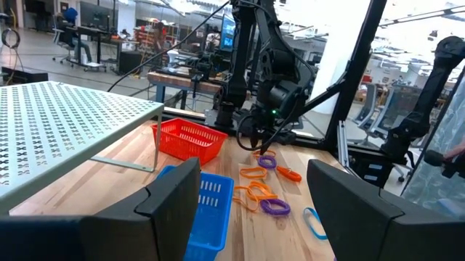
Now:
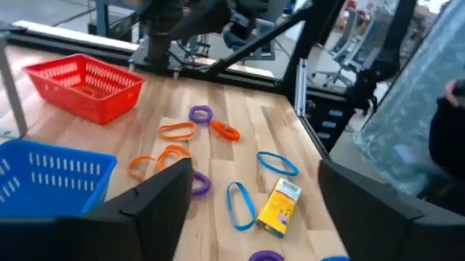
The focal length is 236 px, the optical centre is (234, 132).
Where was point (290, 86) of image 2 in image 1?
[331, 144]
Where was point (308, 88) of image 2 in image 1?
[348, 145]
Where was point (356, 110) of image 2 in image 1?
[394, 165]
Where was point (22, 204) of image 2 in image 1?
hidden
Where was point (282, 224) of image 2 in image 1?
hidden
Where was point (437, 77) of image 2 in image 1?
out of view
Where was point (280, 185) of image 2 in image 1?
hidden
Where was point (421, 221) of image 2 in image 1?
on the gripper
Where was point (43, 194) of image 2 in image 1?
hidden
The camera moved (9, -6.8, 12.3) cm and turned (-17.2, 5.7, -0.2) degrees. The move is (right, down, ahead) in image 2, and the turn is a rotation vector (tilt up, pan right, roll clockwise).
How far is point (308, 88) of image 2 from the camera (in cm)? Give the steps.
Match in image 1: (348, 145)
Lens distortion: small
With the camera's turn undone = (348, 145) rotated by (17.2, -5.7, 0.2) degrees = (323, 74)
Shift in x = 323 - 308 = 15 px
Pixels from centre = 323 - 234 = 89 px
Depth = (focal length * move right - pixels from centre * move ahead) / shift = (236 * 9 - 89 * 12.3) / 15 = (2124 - 1094.7) / 15 = 1029.3 / 15 = 68.6 cm
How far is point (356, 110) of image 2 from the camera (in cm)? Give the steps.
Match in image 1: (394, 165)
Lens distortion: small
With the camera's turn undone = (394, 165) rotated by (17.2, -5.7, 0.2) degrees = (362, 94)
Shift in y = 94 - 110 = -16 px
Pixels from centre = 94 - 132 = -38 px
Depth = (focal length * move down - pixels from centre * move ahead) / shift = (236 * (-6.8) - (-38) * 12.3) / (-16) = (-1604.8 - (-467.4)) / (-16) = -1137.4 / (-16) = 71.1 cm
